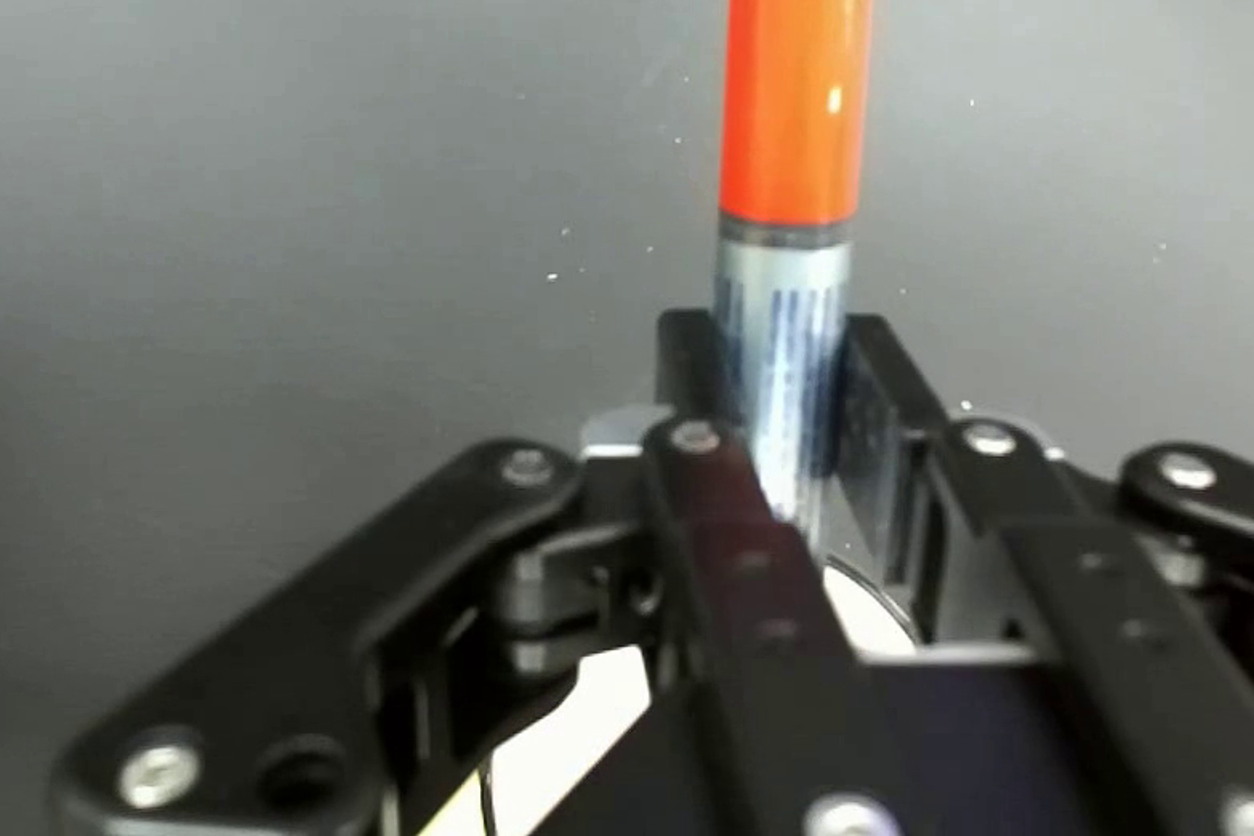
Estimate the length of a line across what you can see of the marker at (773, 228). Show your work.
Actual span ≈ 1.7 cm
Edges: (720, 225), (848, 233)
Span in the image = sqrt((848 - 720)^2 + (233 - 225)^2) = 128 px
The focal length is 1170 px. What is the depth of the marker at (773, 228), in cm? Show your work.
Distance = focal length * actual span / span in the image = 1170 * 1.7 / 128 = 15.5 cm
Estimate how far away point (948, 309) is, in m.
0.331
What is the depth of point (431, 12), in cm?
32.9
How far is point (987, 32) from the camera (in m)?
0.340
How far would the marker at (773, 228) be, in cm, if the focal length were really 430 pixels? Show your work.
Distance = focal length * actual span / span in the image = 430 * 1.7 / 128 = 5.7 cm
